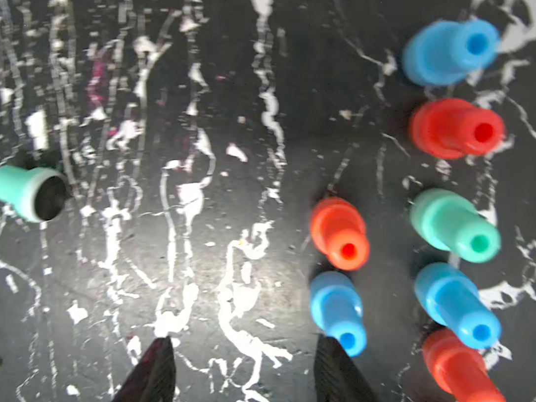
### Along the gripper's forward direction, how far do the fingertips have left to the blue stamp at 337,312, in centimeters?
That'd be 4.9 cm.

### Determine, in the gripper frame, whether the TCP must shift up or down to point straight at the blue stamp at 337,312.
Move down.

